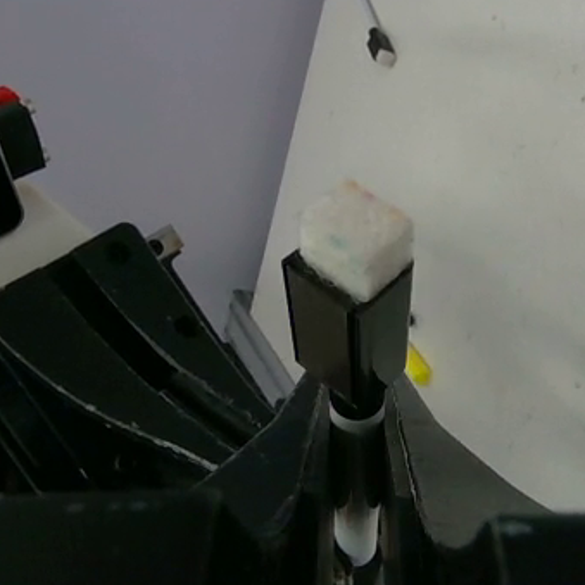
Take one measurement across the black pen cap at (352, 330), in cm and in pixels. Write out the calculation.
Physical size ~ 1.7 cm
Edges: (291, 326), (408, 334)
Apparent size = sqrt((408 - 291)**2 + (334 - 326)**2) = 117 px
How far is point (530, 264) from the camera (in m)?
0.353
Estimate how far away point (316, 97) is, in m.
0.635
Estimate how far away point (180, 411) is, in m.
0.173
